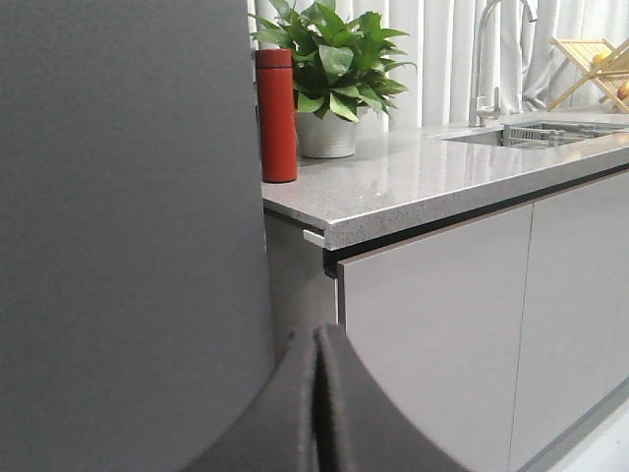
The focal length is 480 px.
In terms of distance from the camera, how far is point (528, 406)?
1.144m

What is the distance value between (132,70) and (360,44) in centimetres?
82.1

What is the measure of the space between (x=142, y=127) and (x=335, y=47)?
0.756m

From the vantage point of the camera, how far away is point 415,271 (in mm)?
775

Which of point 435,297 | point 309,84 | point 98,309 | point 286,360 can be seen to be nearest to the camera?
point 286,360

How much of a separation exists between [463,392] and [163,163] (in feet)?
2.476

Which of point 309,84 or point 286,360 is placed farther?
point 309,84

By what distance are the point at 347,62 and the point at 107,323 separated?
2.732ft

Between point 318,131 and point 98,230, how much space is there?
31.73 inches

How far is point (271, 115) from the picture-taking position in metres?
0.888

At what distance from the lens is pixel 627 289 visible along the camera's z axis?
54.13 inches

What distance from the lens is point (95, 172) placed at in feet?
1.394

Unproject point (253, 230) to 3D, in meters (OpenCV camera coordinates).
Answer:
(-0.068, 0.007, 0.565)

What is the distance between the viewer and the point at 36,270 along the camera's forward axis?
1.358 ft

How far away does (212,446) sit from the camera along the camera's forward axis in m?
0.068

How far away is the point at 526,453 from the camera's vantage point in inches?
47.37

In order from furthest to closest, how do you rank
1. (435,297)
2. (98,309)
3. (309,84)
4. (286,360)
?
(309,84)
(435,297)
(98,309)
(286,360)

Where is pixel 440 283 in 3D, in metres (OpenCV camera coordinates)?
(0.220, 0.100, 0.824)

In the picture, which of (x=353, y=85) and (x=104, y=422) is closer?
(x=104, y=422)

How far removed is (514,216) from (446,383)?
33.7 cm

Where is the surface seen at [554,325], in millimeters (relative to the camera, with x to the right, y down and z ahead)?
(562, 234, 1128)

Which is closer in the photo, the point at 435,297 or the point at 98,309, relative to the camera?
the point at 98,309

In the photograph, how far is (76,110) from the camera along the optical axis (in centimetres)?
40.1
